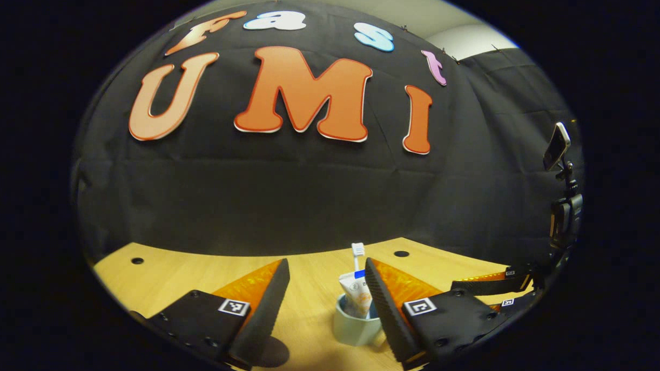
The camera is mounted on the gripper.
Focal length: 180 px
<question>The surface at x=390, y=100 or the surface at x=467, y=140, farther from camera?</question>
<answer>the surface at x=467, y=140</answer>
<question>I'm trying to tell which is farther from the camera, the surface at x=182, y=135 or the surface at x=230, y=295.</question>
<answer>the surface at x=182, y=135</answer>
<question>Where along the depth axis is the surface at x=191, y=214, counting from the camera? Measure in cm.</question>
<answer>35.9 centimetres</answer>
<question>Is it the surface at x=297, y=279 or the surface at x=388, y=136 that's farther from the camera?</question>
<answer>the surface at x=388, y=136</answer>
